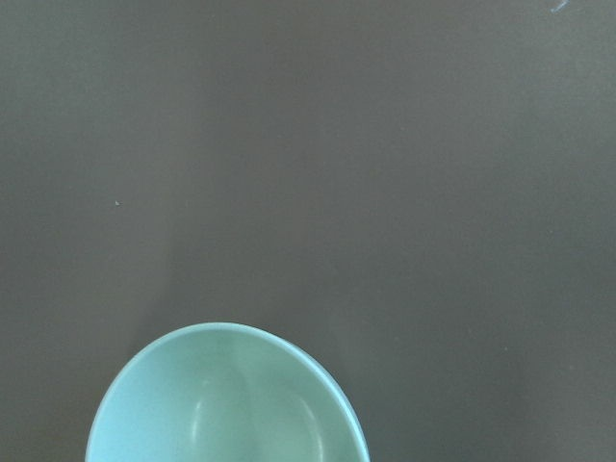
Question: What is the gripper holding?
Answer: No gripper is visible, and nothing is seen being held.

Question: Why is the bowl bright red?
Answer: It isn't red; it's pale blue-green.

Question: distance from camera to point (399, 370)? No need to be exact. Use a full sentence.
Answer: The picture puts point (399, 370) at a depth of 22 cm.

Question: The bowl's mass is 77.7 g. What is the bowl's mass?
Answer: 77.7 g

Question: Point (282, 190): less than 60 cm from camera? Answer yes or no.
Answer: yes

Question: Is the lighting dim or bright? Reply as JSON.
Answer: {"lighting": "dim"}

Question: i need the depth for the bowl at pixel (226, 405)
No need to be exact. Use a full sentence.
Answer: The bowl at pixel (226, 405) is at a depth of 23 cm.

